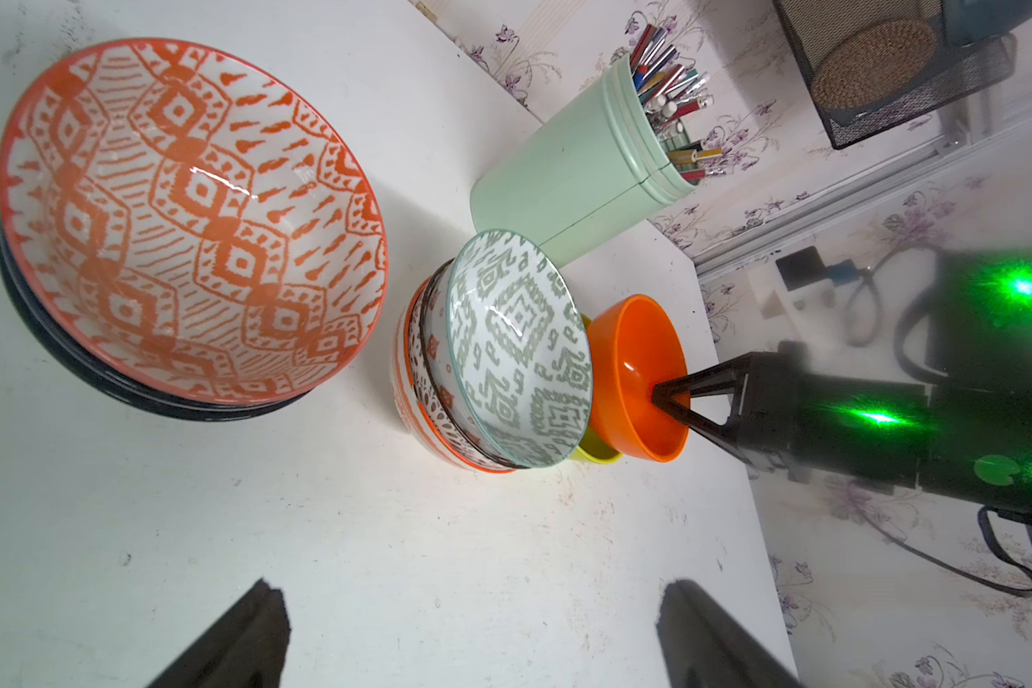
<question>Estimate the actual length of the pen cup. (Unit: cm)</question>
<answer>Approx. 15.3 cm</answer>
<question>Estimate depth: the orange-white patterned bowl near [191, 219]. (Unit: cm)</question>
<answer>Approx. 18.6 cm</answer>
